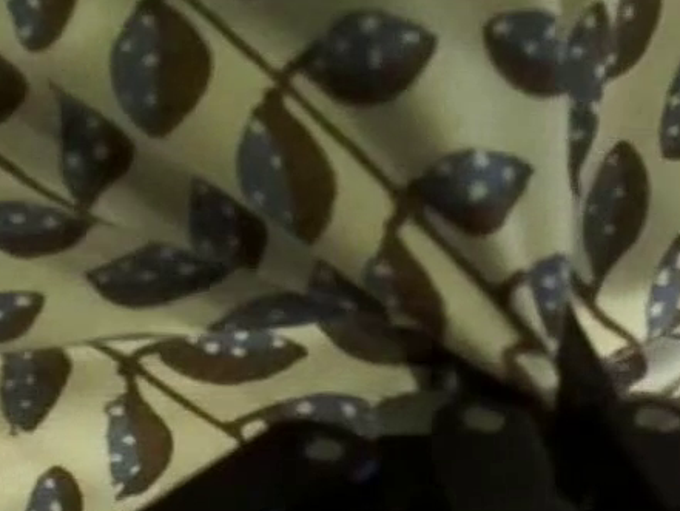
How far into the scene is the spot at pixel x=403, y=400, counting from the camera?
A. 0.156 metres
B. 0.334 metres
A

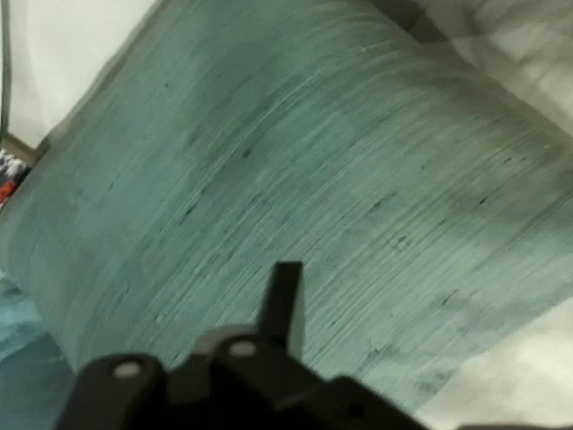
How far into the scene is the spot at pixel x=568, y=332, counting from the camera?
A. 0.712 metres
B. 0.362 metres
B

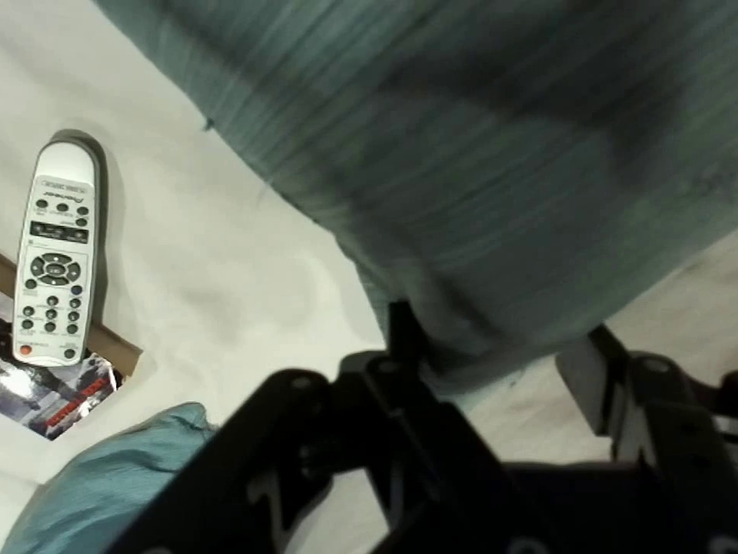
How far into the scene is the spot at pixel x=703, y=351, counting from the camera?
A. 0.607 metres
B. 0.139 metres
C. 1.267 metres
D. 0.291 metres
D

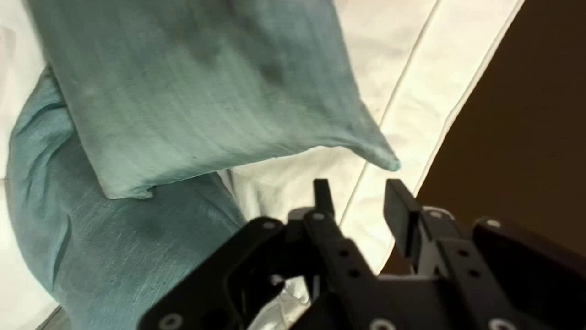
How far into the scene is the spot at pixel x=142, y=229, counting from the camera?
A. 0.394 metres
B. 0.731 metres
A

